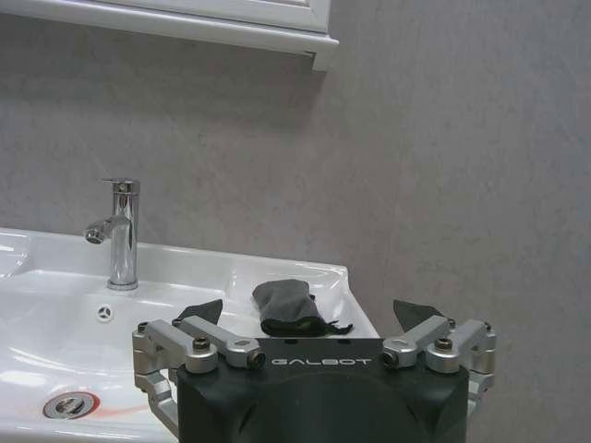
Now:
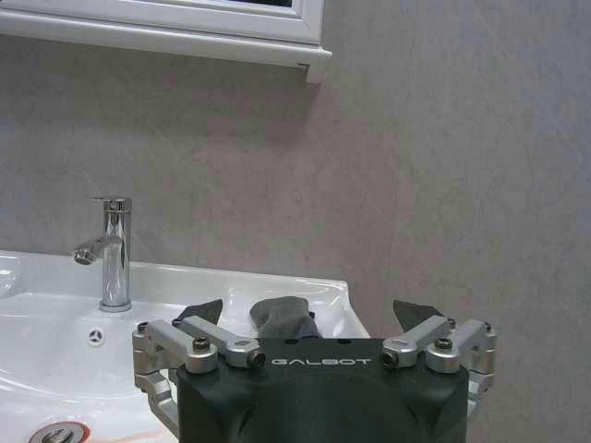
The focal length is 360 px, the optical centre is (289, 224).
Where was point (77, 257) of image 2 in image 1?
[88, 236]
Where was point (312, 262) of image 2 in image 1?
[313, 247]
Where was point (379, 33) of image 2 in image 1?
[386, 22]
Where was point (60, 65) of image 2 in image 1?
[69, 46]
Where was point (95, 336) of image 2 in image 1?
[104, 312]
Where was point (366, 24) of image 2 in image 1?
[373, 12]
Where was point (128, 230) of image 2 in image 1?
[136, 211]
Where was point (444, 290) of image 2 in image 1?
[441, 277]
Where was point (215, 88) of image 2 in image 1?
[222, 73]
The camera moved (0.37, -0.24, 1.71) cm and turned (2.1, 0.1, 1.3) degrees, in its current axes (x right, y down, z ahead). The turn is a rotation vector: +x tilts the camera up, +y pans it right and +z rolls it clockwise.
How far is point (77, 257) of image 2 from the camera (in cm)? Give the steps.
Match in image 1: (88, 236)
Lens distortion: small
Corrected for the turn = (88, 236) rotated by (-2.1, -0.1, -1.3) degrees = (87, 254)
Disparity in x = 87 - 77 = 10 px
Pixels from centre = 87 - 289 = -202 px
Depth = (focal length × move right - pixels from centre × move ahead) / disparity = (360 × 0.37 - (-202) × 1.71) / 10 = (133.2 - (-345.42)) / 10 = 478.62 / 10 = 47.9 cm
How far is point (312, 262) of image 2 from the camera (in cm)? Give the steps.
Match in image 1: (313, 247)
Lens distortion: small
Corrected for the turn = (313, 247) rotated by (-2.1, -0.1, -1.3) degrees = (313, 260)
Disparity in y = 260 - 262 = -2 px, too small to triangulate
Depth ≈ 67.5 cm
